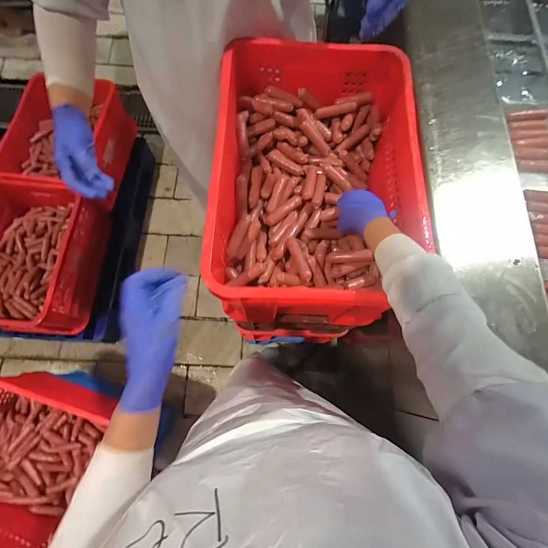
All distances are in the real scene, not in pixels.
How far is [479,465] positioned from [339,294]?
317 mm

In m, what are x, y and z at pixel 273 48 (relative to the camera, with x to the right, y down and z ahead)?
(-0.002, -0.459, 0.617)

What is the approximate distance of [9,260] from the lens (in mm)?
1164

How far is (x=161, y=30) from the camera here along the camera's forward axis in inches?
21.82

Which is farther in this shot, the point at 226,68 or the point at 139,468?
the point at 226,68

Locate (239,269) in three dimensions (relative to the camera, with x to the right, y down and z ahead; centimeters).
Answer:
(-7.0, -0.9, 60.9)

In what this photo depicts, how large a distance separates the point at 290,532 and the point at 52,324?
1.235 meters

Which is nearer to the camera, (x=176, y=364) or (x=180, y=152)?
(x=180, y=152)

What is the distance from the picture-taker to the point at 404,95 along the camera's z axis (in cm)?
56.6

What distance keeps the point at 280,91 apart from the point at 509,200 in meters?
0.511

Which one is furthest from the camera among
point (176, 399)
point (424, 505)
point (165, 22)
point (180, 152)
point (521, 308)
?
point (176, 399)

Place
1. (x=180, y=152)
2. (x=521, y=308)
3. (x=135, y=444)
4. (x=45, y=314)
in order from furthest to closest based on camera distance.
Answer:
(x=45, y=314)
(x=180, y=152)
(x=521, y=308)
(x=135, y=444)

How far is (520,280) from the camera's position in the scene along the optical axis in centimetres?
49.2

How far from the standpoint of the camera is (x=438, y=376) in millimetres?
273

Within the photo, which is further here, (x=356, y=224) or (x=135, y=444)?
(x=356, y=224)

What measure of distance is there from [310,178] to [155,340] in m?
0.471

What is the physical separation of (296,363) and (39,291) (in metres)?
1.053

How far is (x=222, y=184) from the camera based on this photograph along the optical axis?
1.704ft

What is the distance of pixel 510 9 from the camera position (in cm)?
75.2

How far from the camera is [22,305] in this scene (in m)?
1.092

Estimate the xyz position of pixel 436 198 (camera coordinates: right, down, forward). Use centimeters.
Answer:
(29.6, -13.8, 55.1)

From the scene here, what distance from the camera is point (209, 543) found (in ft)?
0.563

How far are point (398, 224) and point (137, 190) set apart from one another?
1.321 m
